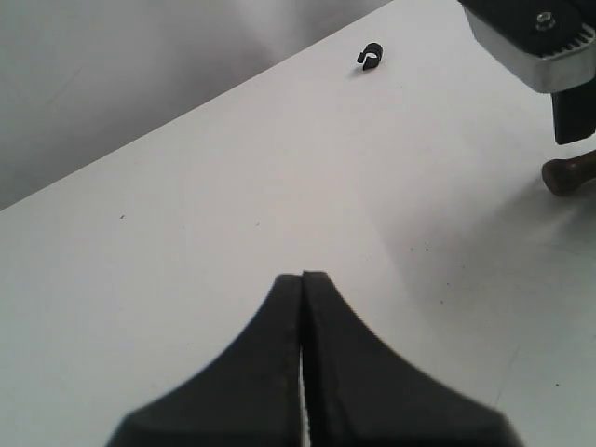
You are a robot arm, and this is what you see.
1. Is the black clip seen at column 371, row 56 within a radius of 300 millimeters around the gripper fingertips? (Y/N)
N
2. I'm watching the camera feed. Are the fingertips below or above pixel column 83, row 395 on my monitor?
above
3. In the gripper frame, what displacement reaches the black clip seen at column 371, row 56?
right by 82 millimeters, up by 45 millimeters, forward by 438 millimeters
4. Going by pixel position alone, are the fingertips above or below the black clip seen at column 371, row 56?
below
